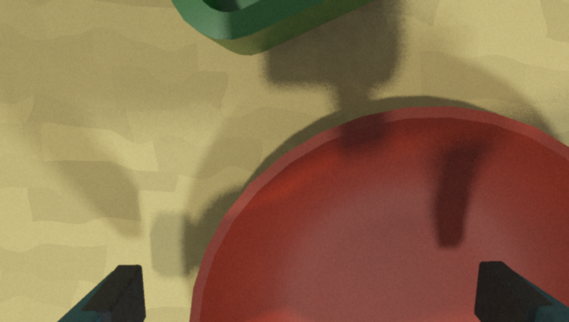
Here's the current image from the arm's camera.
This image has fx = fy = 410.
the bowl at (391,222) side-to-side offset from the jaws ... Right 0.03 meters.
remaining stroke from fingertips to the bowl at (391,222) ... 0.02 meters.
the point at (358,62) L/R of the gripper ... Right.
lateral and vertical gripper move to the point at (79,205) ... Left 0.08 meters, then up 0.02 meters.
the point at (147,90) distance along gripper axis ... 0.03 meters.
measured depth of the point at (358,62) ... 0.14 meters.
